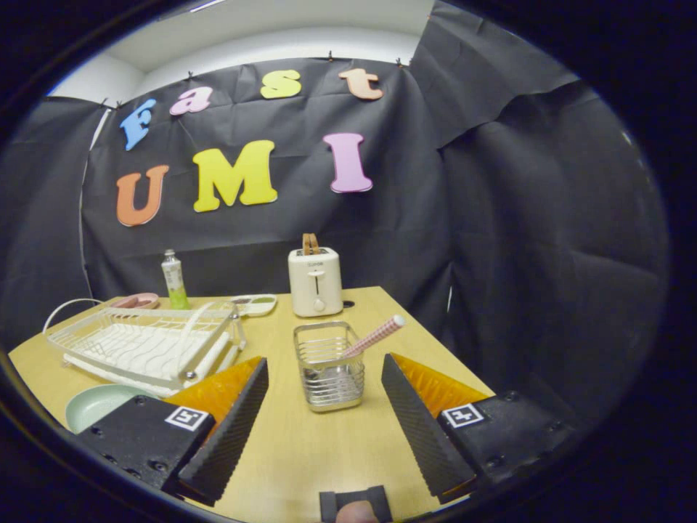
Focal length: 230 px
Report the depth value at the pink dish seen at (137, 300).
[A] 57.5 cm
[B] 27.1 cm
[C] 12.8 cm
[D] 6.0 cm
[A]
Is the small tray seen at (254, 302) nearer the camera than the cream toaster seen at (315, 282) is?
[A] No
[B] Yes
[A]
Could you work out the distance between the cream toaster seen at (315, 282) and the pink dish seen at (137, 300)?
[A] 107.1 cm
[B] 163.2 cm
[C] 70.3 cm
[C]
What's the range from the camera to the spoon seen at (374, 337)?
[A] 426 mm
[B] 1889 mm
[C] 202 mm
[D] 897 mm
[C]
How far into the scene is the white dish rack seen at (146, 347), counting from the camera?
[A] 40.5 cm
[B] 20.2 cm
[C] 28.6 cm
[C]
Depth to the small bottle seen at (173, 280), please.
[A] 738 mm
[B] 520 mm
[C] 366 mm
[B]
